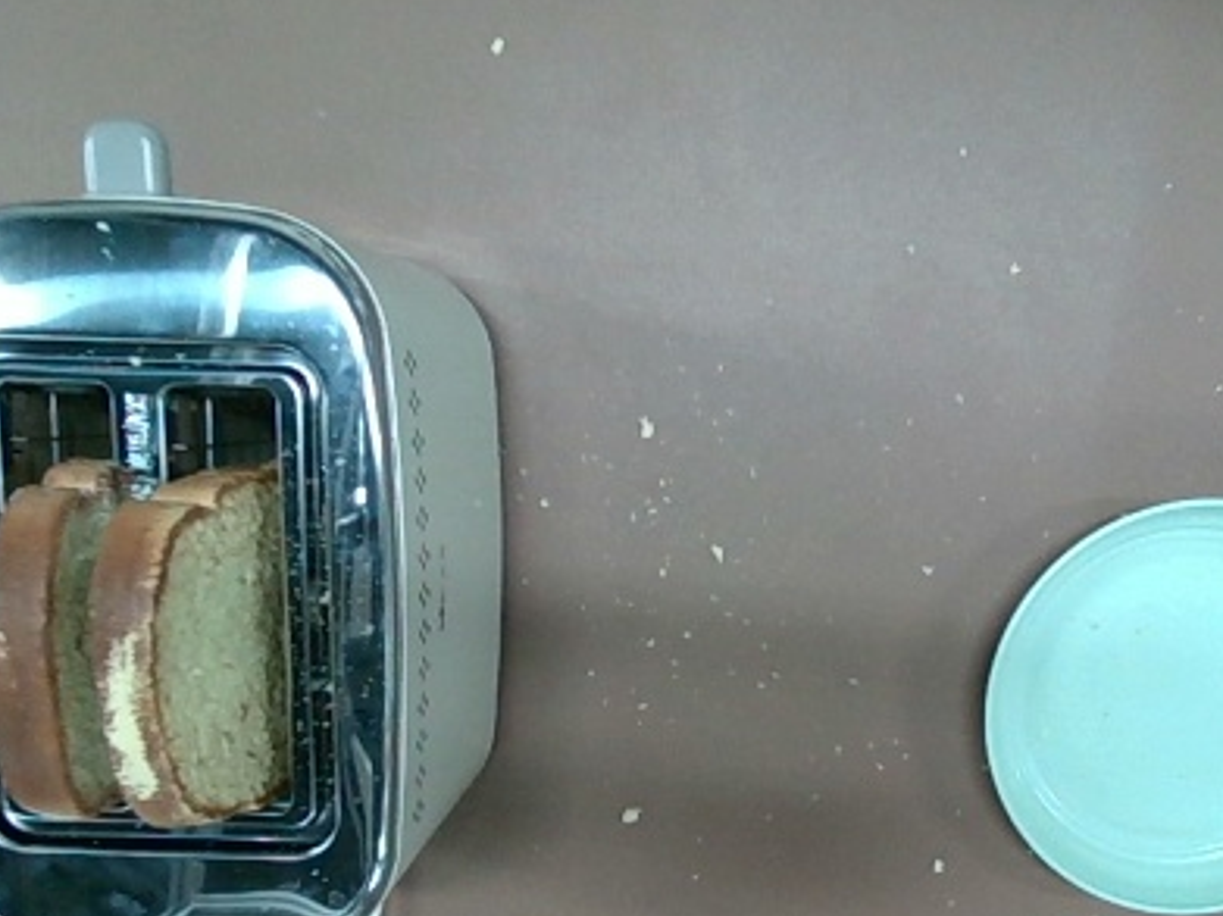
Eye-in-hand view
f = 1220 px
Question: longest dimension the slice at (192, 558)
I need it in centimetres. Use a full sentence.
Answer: The maximum extent of the slice at (192, 558) is roughly 10.2 centimetres.

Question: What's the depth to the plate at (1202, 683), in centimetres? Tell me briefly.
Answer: The depth at the plate at (1202, 683) is 57.5 centimetres.

